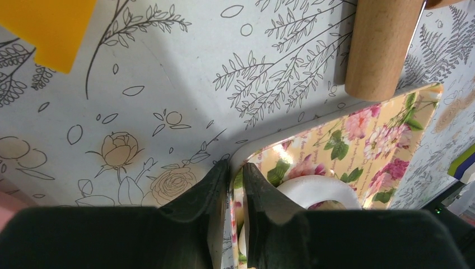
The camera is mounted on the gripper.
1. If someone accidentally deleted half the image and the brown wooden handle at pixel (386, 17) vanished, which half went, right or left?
right
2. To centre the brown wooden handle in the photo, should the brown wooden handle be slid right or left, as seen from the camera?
left
